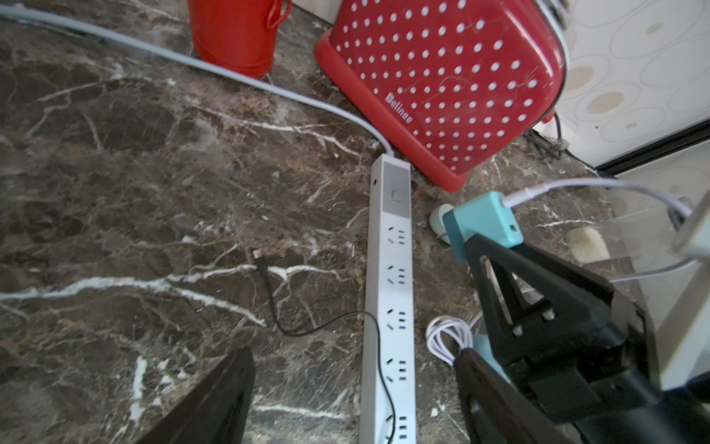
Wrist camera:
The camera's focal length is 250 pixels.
Please tell me the depth of the red cup @ 235,26 as seen from the camera. Answer in a sentence. Relative to the camera, the red cup @ 235,26 sits at a depth of 25 centimeters.
Q: in the gripper's frame, how should the end effector translate to align with the red cup @ 235,26? Answer in a sentence. The end effector points straight at the red cup @ 235,26 after shifting 12 centimeters to the left and 14 centimeters up.
If the hand keeps moving straight where it points, how far until the fingertips are level with the white power strip @ 388,290? Answer in a sentence. The axial distance from the jaws to the white power strip @ 388,290 is 14 centimeters.
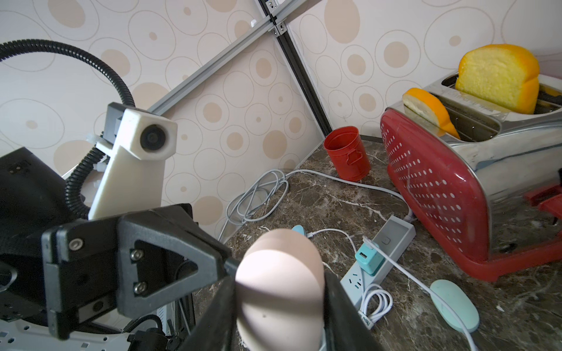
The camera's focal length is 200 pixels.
Please tell me the depth of the teal adapter @ 369,260 as seen from the camera. Answer in a sentence. Relative to the camera, the teal adapter @ 369,260 sits at a depth of 32 centimeters.
